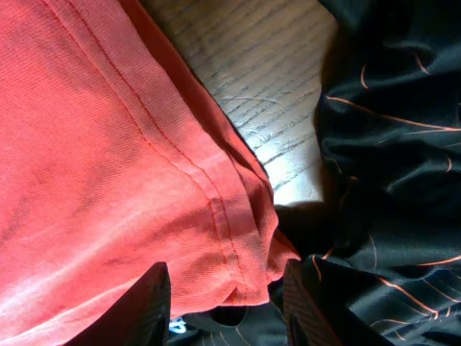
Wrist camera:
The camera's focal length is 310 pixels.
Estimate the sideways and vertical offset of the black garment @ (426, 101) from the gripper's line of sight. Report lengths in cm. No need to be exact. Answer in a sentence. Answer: The lateral and vertical move bringing the gripper in line with the black garment @ (426, 101) is 7 centimeters right and 5 centimeters up.
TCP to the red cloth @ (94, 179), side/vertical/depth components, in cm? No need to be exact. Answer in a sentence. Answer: The gripper-frame move from the fingertips to the red cloth is 6 centimeters left, 1 centimeter up and 5 centimeters forward.
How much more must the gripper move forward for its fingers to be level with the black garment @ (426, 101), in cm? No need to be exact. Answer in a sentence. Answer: The axial distance from the jaws to the black garment @ (426, 101) is 4 centimeters.
